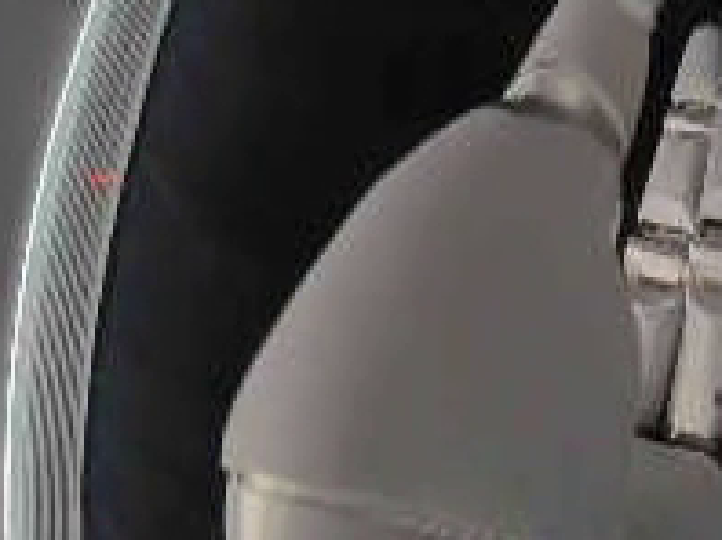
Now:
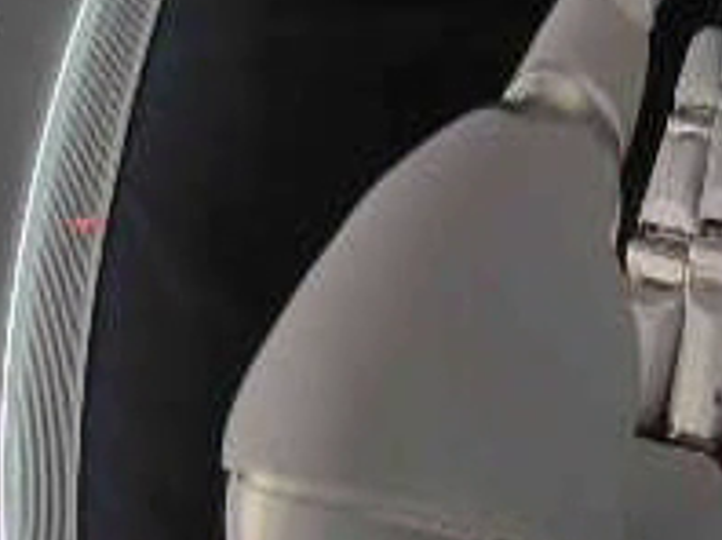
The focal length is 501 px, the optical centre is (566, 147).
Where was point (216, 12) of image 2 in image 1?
out of view
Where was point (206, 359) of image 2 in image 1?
[218, 323]
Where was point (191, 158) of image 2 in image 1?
[210, 123]
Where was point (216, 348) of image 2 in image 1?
[229, 313]
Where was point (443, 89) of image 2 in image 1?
[467, 71]
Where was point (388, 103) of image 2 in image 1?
[412, 82]
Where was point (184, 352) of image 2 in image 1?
[196, 314]
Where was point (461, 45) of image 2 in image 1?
[487, 29]
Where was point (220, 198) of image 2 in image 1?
[238, 164]
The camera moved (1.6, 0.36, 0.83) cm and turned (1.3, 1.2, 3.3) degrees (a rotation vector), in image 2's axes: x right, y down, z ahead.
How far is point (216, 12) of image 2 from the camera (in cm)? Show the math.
In image 1: out of view, so can't triangulate
Depth by eye ≈ 102.2 cm
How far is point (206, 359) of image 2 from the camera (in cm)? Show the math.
In image 1: (218, 323)
Lens distortion: too large to triangulate
Depth by eye ≈ 73.8 cm
